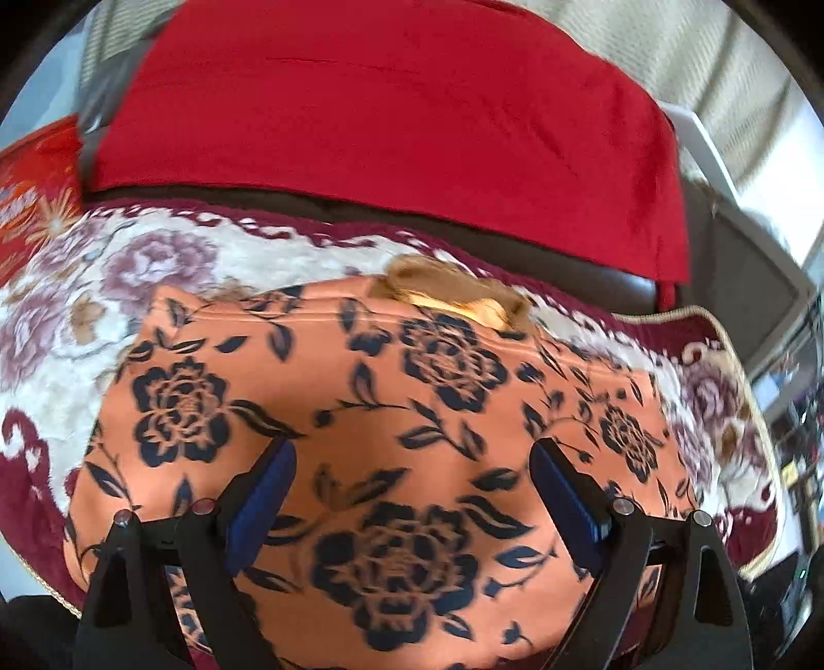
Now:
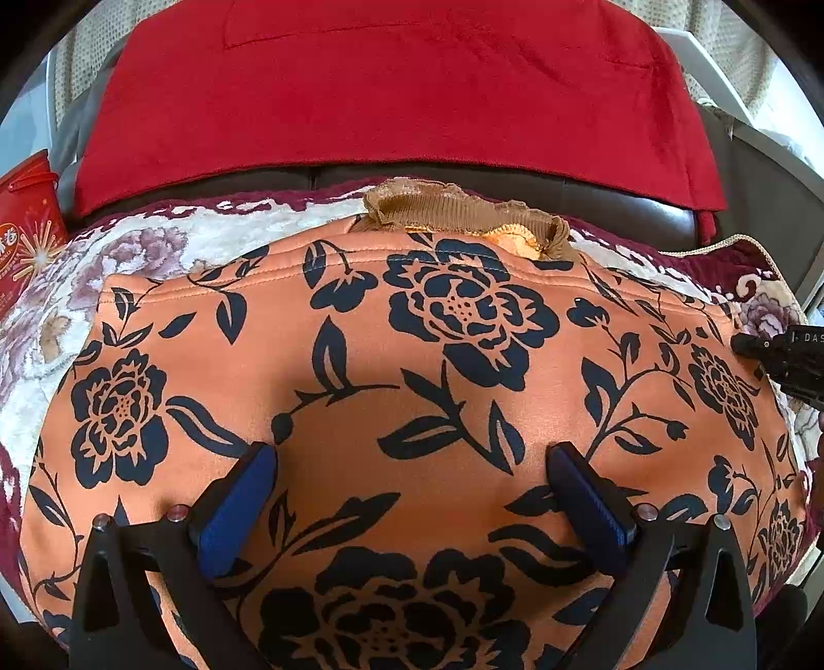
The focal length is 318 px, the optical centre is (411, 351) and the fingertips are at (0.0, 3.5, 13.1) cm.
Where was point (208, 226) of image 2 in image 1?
[236, 243]
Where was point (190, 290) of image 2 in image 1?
[242, 316]
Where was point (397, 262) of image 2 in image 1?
[405, 326]
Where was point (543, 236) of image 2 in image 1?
[509, 310]
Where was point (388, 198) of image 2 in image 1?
[401, 270]
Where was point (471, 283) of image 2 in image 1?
[453, 346]
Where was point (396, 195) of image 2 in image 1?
[408, 267]
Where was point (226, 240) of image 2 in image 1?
[255, 264]
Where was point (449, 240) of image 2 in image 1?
[442, 315]
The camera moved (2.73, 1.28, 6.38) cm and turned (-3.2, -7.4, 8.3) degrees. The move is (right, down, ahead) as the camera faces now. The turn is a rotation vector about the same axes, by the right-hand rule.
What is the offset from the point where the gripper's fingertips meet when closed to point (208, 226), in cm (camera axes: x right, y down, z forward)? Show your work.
Same point in image 1: (236, 243)
Lens distortion: too large to triangulate
Estimated depth ≈ 23.0 cm
Right of the camera ≈ -18.6 cm
Down from the camera ≈ -11.4 cm
From the fingertips = (right, down, depth) - fingertips = (-18.6, -11.4, 23.0) - (0.0, 3.5, 13.1) = (-18.6, -14.9, 9.9) cm
Between the fingers? no
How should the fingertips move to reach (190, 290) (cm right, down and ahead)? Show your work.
Same point in image 1: (242, 316)
Lens distortion: too large to triangulate
Estimated depth ≈ 13.6 cm
Right of the camera ≈ -11.8 cm
Down from the camera ≈ -3.2 cm
From the fingertips = (right, down, depth) - fingertips = (-11.8, -3.2, 13.6) - (0.0, 3.5, 13.1) = (-11.8, -6.7, 0.5) cm
Between the fingers? no
